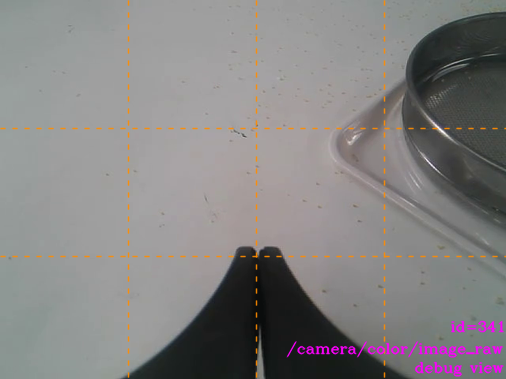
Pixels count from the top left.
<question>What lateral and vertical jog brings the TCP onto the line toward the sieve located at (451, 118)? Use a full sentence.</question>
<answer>Getting the TCP in line with the sieve located at (451, 118) takes 15.6 centimetres right and 0.2 centimetres up.</answer>
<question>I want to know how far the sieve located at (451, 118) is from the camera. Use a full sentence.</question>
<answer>The image puts the sieve located at (451, 118) at a depth of 31.0 centimetres.</answer>
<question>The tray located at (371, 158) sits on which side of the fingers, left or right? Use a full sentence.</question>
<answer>To bring the tool in line with the tray located at (371, 158), nudge it right.</answer>
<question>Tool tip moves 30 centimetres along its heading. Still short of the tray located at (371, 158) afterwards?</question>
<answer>No.</answer>
